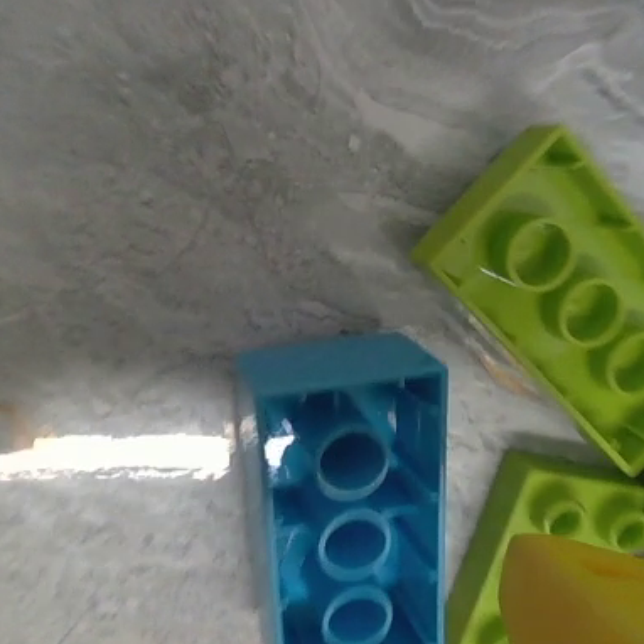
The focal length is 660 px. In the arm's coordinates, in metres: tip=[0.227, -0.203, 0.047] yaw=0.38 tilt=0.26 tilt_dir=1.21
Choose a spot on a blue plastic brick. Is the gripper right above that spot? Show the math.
Blue plastic brick: at (348, 518)
Where the gripper would land: (208, 458)
Gap right in the image ~ 0.021 m
Gap up in the image ~ -0.003 m
Image right, in the arm's axes = (cos(yaw), sin(yaw)) = (cos(0.38), sin(0.38)) = (0.929, 0.371)
Image up, in the arm's axes = (-sin(yaw), cos(yaw)) = (-0.371, 0.929)
Move = gap right * image right + gap up * image up = 0.021 * (0.929, 0.371) + (-0.003) * (-0.371, 0.929) = (0.021, 0.005) m
Goal = tip + move = (0.227, -0.203) + (0.021, 0.005) = (0.248, -0.198) m
Length of the move = sqrt(0.021**2 + 0.005**2) = 0.022 m
Lined up (within 0.02 m)? 0.022 >= 0.02, so no
